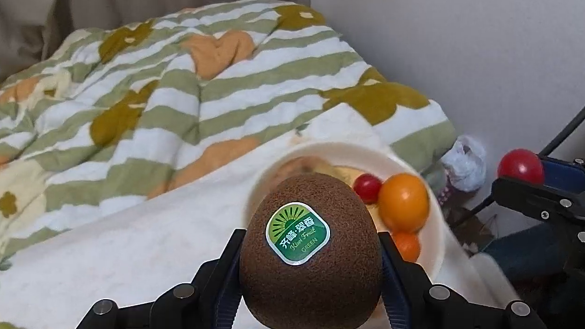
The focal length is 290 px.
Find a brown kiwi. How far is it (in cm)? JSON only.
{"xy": [309, 256], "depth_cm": 8.1}
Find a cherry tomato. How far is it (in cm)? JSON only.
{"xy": [368, 188], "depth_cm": 28.9}
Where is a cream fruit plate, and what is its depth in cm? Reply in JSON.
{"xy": [435, 237], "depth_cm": 26.1}
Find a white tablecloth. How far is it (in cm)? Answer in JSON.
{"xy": [128, 265], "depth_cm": 23.7}
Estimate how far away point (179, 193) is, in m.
0.306
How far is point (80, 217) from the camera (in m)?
0.413
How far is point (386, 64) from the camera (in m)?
0.958
